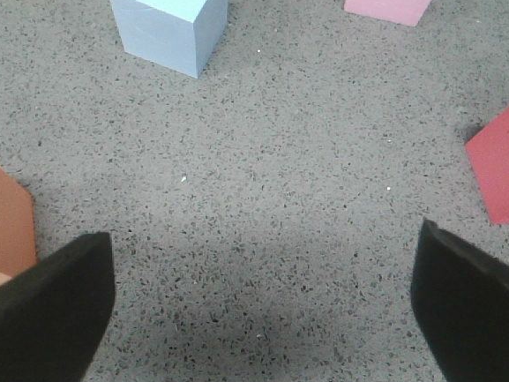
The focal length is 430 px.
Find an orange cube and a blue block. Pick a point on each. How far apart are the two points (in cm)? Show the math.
Orange cube: at (3, 222), depth: about 22.4 cm
Blue block: at (170, 15), depth: about 27.4 cm
Offset in the image plane: about 14.4 cm
Depth offset = 27.4 - 22.4 = 5.0 cm
Total distance = sqrt(offset in the image plane^2 + depth offset^2) = sqrt(14.4^2 + 5.0^2) = 15.2 cm
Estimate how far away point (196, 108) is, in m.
0.316
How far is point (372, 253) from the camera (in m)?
0.283
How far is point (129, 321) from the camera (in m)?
0.252
